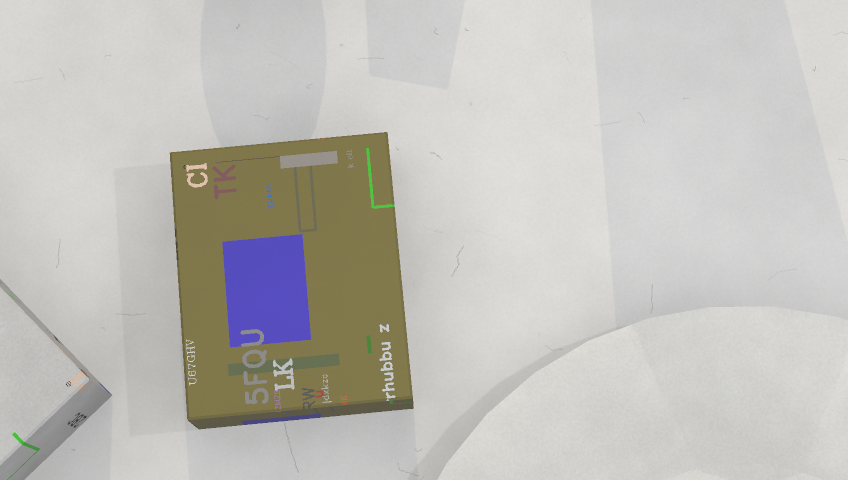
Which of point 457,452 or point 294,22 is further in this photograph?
point 294,22

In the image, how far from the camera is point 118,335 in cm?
56.4

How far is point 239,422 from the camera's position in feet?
1.80

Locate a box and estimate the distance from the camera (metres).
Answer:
(289,281), 0.539 metres

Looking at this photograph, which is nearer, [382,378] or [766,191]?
[382,378]

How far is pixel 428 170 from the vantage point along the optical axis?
0.58m

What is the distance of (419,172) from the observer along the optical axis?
1.890 ft

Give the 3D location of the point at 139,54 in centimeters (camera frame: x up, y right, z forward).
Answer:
(6.5, -9.9, 58.6)

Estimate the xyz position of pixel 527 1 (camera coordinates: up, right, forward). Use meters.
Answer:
(0.083, 0.036, 0.589)

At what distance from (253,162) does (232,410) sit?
0.08m

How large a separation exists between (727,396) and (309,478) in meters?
0.14

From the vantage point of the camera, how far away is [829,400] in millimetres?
547

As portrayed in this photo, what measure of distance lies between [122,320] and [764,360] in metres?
0.21

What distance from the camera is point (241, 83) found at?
0.58 meters

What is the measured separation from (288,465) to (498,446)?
0.231ft

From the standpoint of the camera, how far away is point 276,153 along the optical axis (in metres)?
0.55

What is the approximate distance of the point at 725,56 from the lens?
1.918 ft
